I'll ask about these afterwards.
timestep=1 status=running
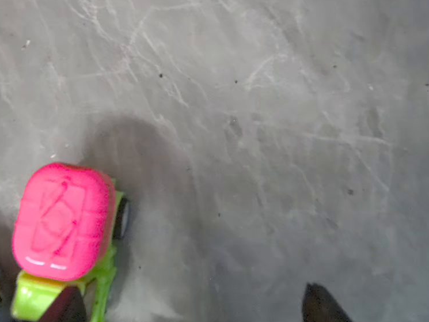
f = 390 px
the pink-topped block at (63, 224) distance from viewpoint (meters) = 0.11
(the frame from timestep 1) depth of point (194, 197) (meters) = 0.14
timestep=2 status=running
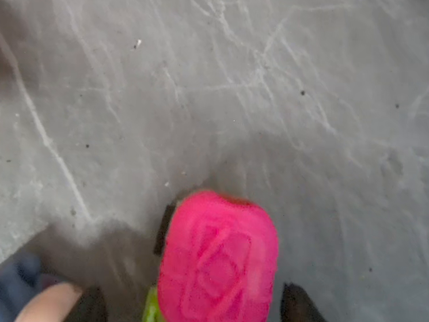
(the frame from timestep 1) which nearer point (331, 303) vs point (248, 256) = point (331, 303)
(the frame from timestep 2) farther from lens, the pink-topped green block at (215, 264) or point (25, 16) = point (25, 16)
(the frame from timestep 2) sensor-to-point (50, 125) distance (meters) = 0.12
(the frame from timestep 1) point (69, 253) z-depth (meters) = 0.11
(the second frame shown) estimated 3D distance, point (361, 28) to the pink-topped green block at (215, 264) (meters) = 0.08
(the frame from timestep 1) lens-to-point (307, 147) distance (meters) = 0.15
